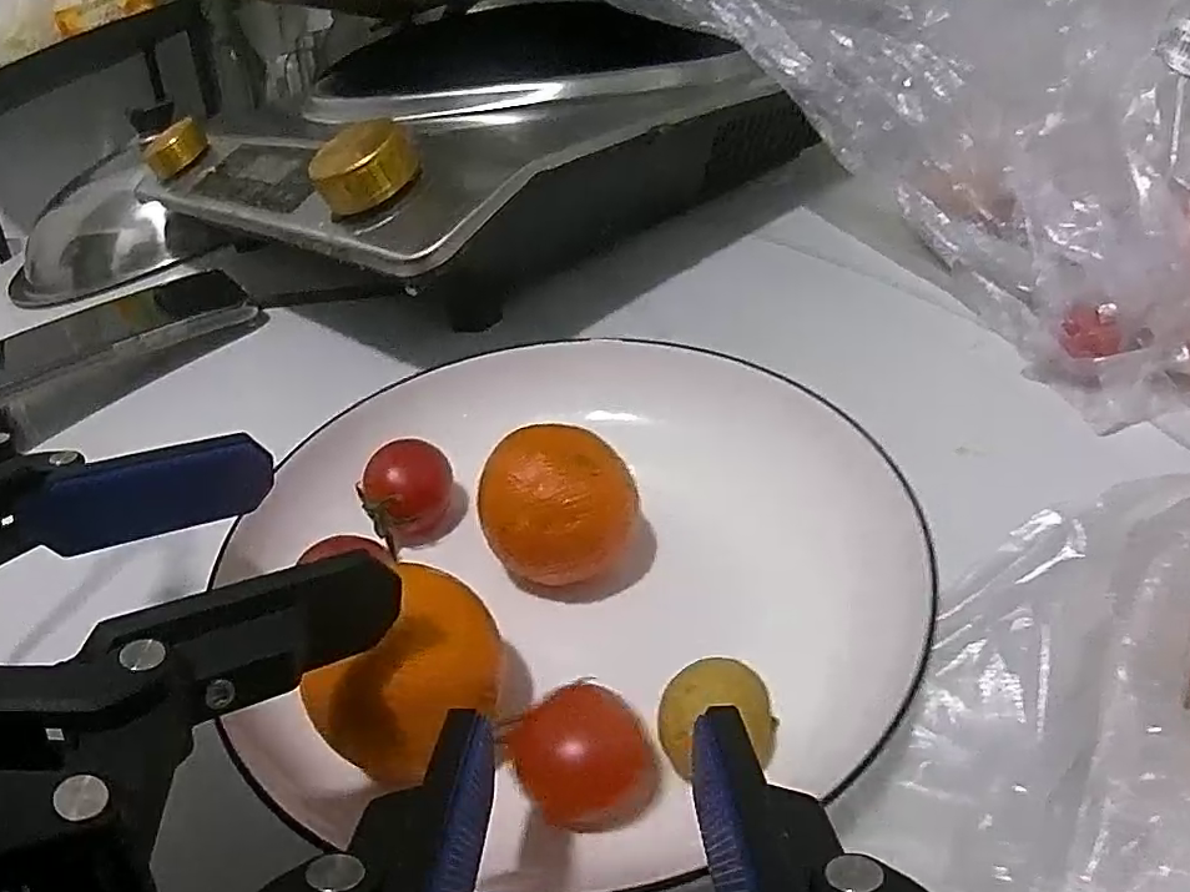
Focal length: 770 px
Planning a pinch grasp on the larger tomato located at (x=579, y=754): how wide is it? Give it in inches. Close to 1.1 in.
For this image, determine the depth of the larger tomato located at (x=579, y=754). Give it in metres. Maybe 0.140 m.
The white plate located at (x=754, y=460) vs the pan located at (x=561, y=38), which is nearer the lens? The white plate, it seems.
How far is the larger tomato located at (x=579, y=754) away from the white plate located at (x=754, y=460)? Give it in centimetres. They're about 10.9 cm apart.
